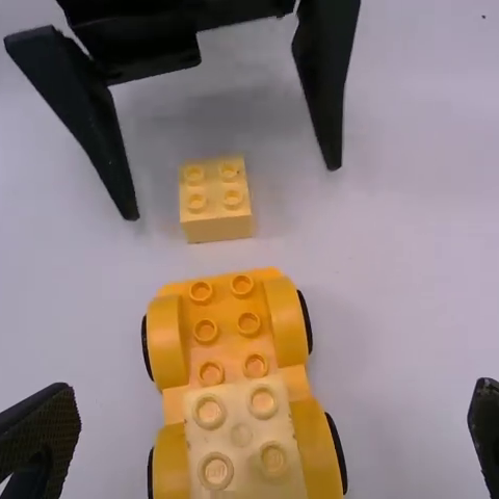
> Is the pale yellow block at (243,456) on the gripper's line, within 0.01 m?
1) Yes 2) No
2) No
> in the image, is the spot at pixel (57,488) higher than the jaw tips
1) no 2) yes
1) no
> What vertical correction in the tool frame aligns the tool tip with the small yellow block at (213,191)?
up 0.016 m
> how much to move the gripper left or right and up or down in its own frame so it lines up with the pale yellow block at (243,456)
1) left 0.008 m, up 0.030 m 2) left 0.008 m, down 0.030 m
2) left 0.008 m, down 0.030 m
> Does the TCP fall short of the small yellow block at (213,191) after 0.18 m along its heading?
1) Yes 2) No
2) No
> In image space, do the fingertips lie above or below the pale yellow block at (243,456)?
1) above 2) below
1) above
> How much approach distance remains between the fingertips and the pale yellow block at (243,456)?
0.009 m
